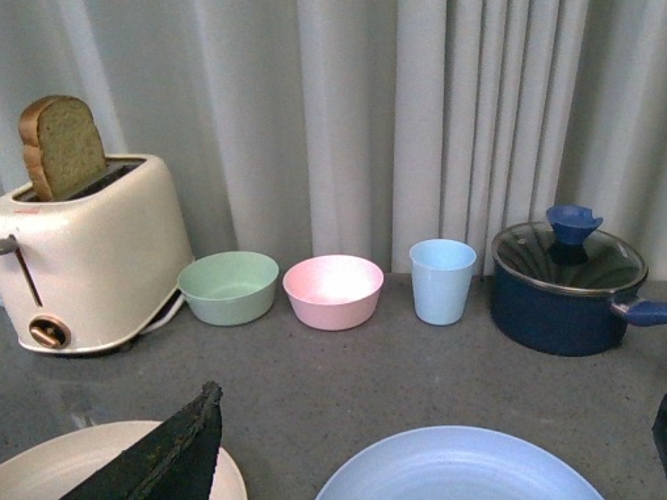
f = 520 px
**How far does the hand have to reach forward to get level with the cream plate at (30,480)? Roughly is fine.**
19 centimeters.

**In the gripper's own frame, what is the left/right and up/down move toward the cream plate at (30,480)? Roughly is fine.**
Left: 28 centimeters, then down: 25 centimeters.

